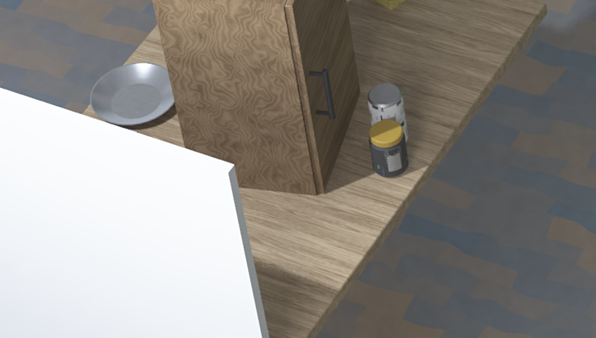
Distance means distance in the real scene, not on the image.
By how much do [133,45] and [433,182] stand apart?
0.931 meters

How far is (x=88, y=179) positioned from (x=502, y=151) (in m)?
1.901

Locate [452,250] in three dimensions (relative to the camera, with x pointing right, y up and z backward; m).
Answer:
(0.350, -0.184, -6.155)

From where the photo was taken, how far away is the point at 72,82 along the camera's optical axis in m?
6.721

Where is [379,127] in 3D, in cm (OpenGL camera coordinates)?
(15.3, 7.7, -511.0)

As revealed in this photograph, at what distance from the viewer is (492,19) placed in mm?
5426

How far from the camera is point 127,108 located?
537.3 centimetres

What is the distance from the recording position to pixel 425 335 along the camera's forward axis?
5984 millimetres

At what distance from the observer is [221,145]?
16.760ft

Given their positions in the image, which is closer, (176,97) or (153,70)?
(176,97)

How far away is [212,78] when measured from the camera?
498.4 centimetres

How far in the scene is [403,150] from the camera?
5114mm

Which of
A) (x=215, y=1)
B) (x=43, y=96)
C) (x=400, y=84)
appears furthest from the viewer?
(x=43, y=96)

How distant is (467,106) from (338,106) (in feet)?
0.871

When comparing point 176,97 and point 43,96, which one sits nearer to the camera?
point 176,97

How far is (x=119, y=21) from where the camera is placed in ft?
22.505

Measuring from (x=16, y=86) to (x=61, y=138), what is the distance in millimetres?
2151

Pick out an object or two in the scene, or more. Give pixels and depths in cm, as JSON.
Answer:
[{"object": "jar", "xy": [388, 148], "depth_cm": 509.1}]
